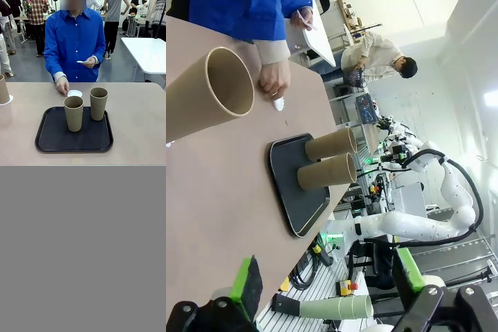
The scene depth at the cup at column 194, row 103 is 227 mm.
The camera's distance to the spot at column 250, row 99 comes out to 286 mm.
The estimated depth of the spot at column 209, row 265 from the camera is 343 mm.
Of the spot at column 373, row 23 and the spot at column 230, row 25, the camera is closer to the spot at column 230, row 25.
